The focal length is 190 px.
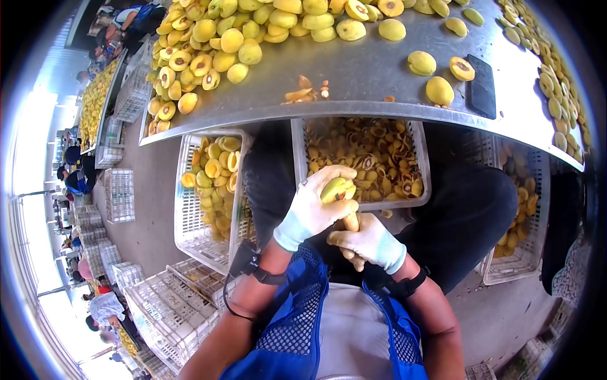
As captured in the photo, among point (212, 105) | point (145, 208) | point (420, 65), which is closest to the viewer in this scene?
point (420, 65)

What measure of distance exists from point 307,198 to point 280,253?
0.110 m

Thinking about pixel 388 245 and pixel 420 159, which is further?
pixel 420 159

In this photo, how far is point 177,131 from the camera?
1.494 ft

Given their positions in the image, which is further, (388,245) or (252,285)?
(252,285)

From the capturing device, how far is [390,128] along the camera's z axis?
52.7 cm

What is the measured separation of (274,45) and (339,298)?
603 millimetres

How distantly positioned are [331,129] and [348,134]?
56 mm

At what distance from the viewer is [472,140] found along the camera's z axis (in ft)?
1.595

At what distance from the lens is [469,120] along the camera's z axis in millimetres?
226

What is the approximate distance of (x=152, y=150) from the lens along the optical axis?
1.190m

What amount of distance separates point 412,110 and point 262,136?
463 millimetres

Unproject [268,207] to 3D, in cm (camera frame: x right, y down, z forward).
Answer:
(-8.5, 2.6, 49.3)

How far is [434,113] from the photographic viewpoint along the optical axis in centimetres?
24.9

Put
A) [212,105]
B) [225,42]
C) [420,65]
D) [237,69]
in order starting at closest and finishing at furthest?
[420,65] → [225,42] → [237,69] → [212,105]

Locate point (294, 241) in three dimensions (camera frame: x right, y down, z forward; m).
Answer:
(-0.012, 0.071, 0.308)

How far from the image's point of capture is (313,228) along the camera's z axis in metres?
0.292

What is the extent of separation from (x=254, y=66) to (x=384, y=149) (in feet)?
1.430

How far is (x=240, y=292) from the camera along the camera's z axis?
0.322 meters

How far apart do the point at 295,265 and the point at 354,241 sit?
0.182 m

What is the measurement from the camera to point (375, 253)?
0.280m

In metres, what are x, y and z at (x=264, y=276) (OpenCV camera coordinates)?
(-0.067, 0.143, 0.323)

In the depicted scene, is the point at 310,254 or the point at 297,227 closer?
the point at 297,227
